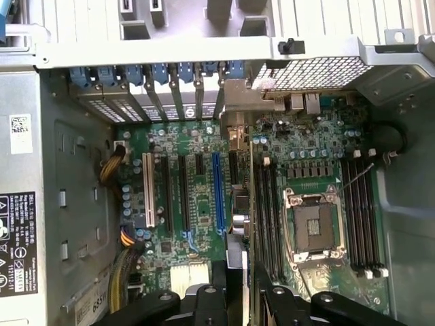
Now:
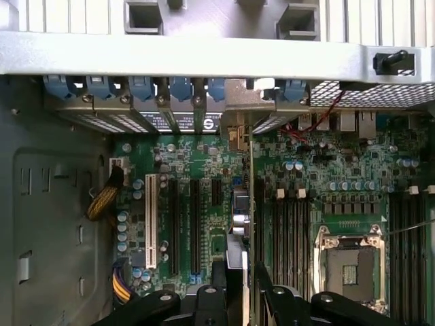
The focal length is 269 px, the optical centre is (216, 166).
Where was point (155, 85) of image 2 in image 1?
[143, 76]
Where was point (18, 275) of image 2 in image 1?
[59, 201]
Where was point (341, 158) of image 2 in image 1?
[298, 133]
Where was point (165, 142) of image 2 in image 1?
[157, 128]
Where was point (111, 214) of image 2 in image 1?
[117, 185]
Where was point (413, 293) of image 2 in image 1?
[367, 239]
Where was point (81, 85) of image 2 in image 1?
[94, 78]
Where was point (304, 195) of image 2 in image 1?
[268, 162]
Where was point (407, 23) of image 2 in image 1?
[346, 25]
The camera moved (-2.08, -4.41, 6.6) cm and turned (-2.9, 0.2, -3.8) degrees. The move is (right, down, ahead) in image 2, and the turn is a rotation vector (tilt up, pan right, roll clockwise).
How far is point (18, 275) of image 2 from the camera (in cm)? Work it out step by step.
In image 1: (59, 201)
Lens distortion: small
With the camera's turn undone = (59, 201) rotated by (2.9, -0.2, 3.8) degrees = (57, 177)
Parallax in y = 177 - 275 = -98 px
Pixels from centre = 177 - 166 = 11 px
Depth = (focal length * move down - pixels from centre * move ahead) / parallax = (269 * (-4.41) - 11 * 6.6) / (-98) = (-1186.29 - 72.6) / (-98) = -1258.89 / (-98) = 12.8 cm
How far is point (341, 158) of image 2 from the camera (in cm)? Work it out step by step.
In image 1: (298, 133)
Lens distortion: small
With the camera's turn undone = (298, 133) rotated by (2.9, -0.2, 3.8) degrees = (300, 125)
Parallax in x = 300 - 341 = -41 px
Pixels from centre = 300 - 216 = 84 px
Depth = (focal length * move right - pixels from centre * move ahead) / parallax = (269 * (-2.08) - 84 * 6.6) / (-41) = (-559.52 - 554.4) / (-41) = -1113.92 / (-41) = 27.2 cm
